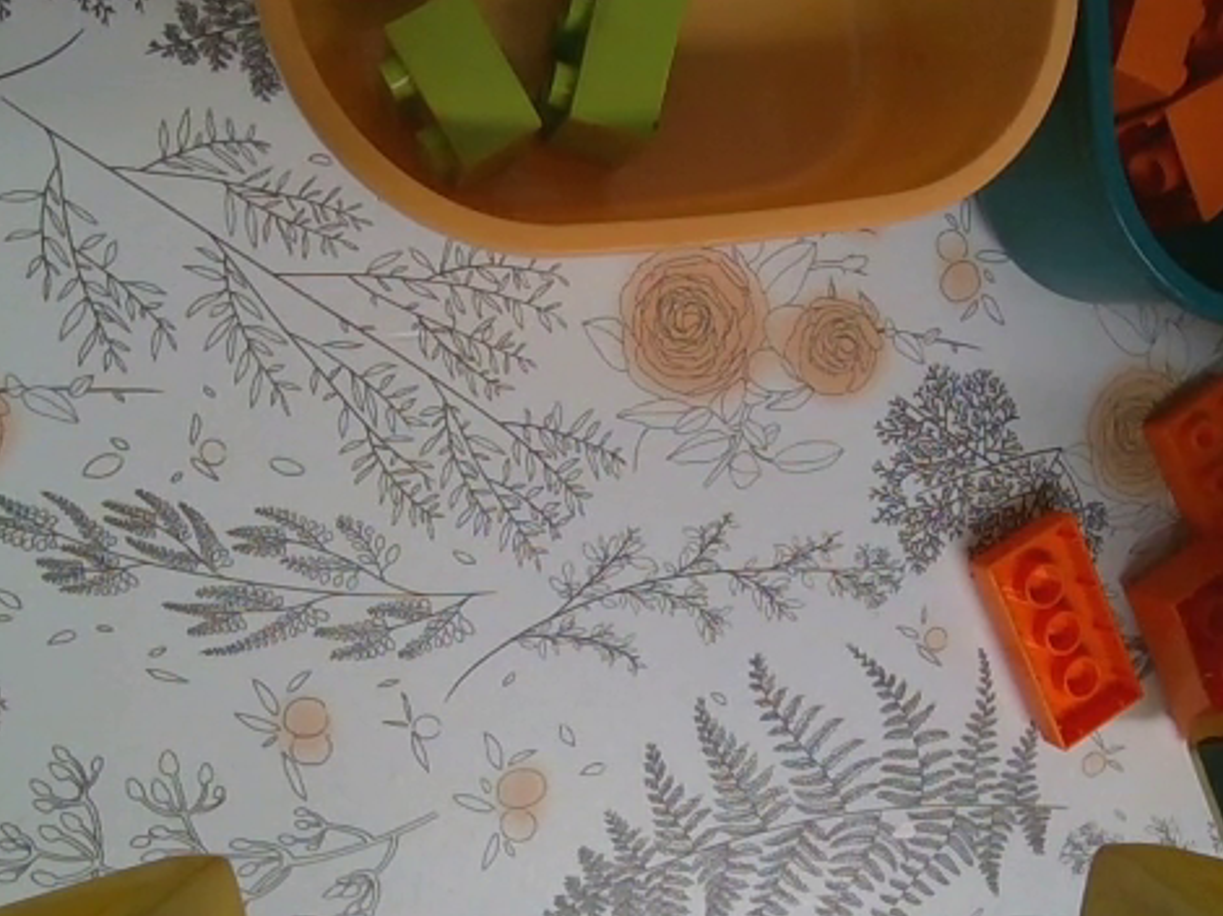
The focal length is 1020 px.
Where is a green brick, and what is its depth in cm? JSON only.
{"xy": [446, 68], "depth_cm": 20.7}
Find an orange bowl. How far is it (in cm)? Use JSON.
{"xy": [875, 42], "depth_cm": 25.9}
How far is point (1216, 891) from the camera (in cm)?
7.9
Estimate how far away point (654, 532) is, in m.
0.267
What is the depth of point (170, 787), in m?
0.241
